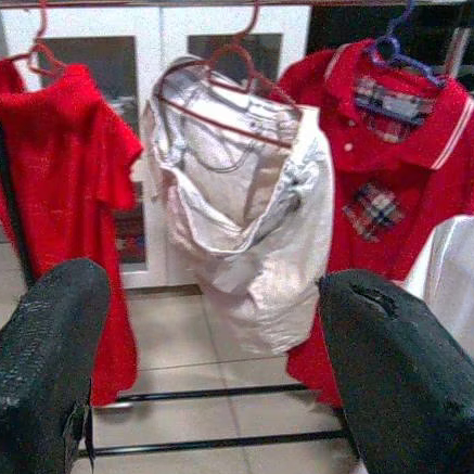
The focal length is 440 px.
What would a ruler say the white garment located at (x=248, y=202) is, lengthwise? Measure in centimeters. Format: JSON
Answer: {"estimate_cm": 47.8}
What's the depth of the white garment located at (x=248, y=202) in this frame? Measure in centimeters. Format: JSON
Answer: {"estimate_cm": 72.0}
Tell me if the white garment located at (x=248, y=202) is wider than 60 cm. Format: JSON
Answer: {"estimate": false}
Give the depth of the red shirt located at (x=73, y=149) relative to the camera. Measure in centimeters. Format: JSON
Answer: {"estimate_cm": 61.8}
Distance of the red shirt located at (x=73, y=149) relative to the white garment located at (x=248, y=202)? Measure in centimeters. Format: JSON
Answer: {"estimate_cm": 29.0}
